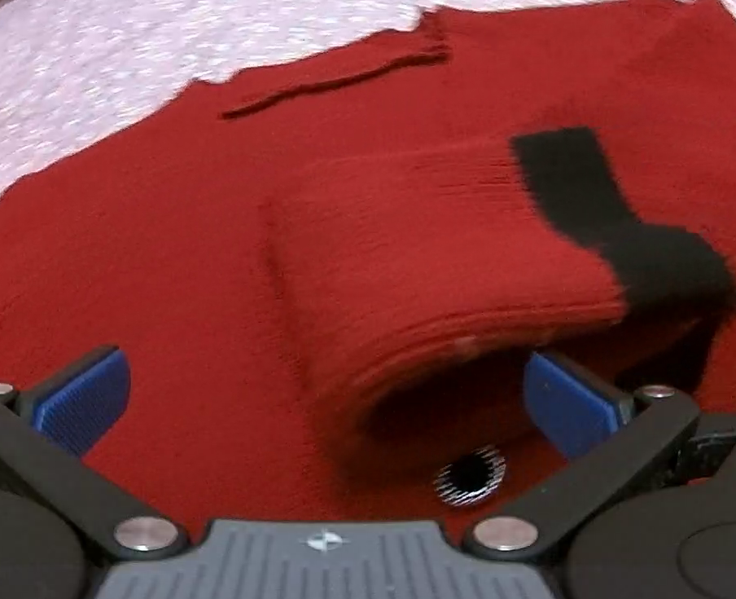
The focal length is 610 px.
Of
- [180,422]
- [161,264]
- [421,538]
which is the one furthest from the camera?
[161,264]

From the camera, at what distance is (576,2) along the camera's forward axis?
0.323 m

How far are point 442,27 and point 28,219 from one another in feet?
0.793

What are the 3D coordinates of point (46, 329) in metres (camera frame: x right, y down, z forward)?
(-0.137, 0.017, 0.236)

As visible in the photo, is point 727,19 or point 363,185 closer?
point 363,185

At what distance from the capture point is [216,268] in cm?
24.5

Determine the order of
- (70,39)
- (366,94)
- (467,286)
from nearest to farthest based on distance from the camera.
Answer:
(467,286) < (366,94) < (70,39)

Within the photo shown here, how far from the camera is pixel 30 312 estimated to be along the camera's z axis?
0.790 feet

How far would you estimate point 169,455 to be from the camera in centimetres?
20.3

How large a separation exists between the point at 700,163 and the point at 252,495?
20.7 centimetres

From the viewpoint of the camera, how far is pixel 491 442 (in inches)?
7.15

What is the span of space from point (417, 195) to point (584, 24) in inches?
6.57

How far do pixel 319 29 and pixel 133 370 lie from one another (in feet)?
0.775

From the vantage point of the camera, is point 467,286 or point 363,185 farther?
point 363,185

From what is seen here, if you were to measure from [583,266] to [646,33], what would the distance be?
193 mm

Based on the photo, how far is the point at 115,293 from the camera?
243mm

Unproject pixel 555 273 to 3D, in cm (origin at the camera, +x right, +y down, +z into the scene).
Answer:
(5.0, -0.6, 15.6)

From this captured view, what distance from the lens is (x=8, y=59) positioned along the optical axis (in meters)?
0.400

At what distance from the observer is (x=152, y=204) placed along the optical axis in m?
0.268

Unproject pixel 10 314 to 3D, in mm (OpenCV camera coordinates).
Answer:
(-160, 12, 241)

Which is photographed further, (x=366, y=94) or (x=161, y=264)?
(x=366, y=94)

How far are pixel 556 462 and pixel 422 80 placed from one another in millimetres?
199

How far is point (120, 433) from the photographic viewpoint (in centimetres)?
20.9
